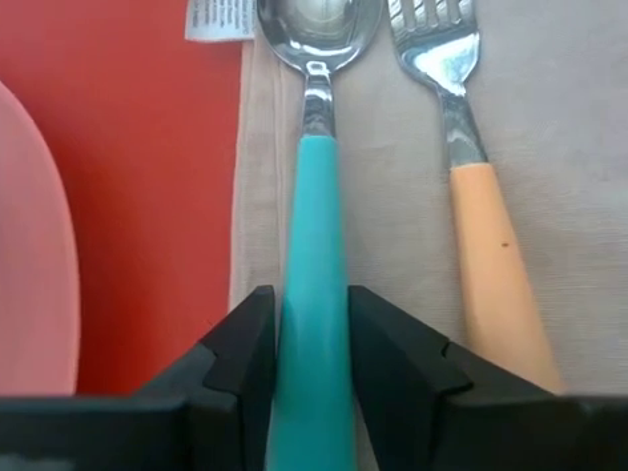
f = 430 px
> Kindly provide the distance between the spot at (560, 210) and the spoon near (310, 77). [millimetres]
About 75 millimeters.
> Kindly provide the distance between the fork near (478, 184) and the spot at (73, 169). [millimetres]
About 131 millimeters.
> Kindly provide the distance between the spot at (24, 338) and the spot at (357, 193). [millimetres]
About 103 millimeters.
> Kindly provide the distance between the spot at (317, 80) and the spot at (366, 451). [millimetres]
About 99 millimeters.
> What's the range from the camera to the spoon near (310, 77) (millimetres)?
128 millimeters.
